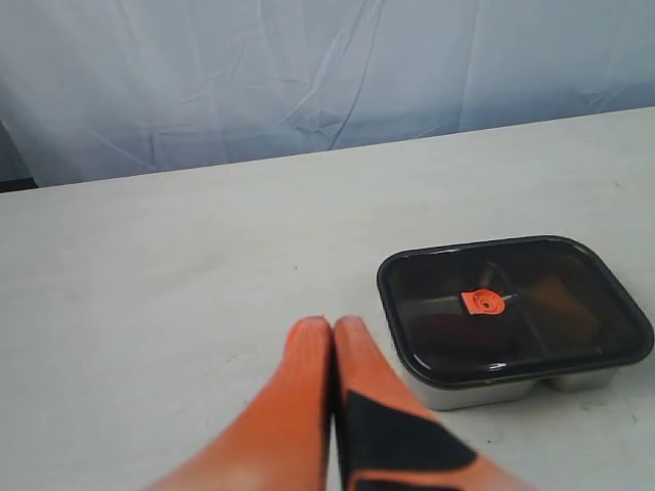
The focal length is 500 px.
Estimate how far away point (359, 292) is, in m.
0.562
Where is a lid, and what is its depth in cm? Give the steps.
Pixel: (530, 307)
Endpoints: (390, 324), (629, 295)
Size in the image = √((629 - 390)² + (324 - 295)²) = 241 px
Physical size ≈ 22.2 cm
Depth = focal length × physical size / size in the image = 500 × 22.2 / 241 = 46.1 cm
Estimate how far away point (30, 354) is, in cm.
51.3
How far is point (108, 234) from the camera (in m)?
0.644
